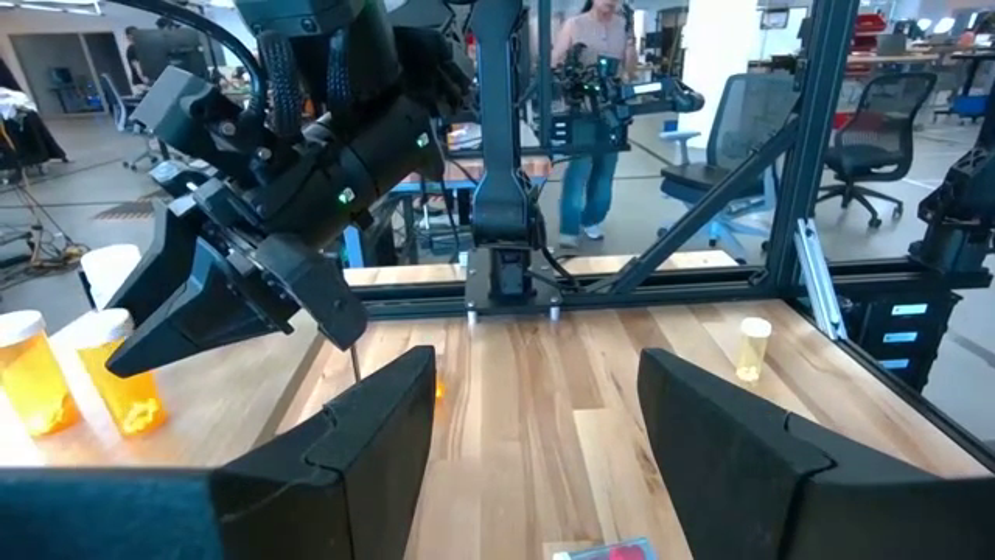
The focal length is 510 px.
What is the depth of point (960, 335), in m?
2.15
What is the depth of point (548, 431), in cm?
46.6
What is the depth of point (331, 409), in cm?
7.4
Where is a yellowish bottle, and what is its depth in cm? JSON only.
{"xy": [101, 329], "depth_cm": 24.3}
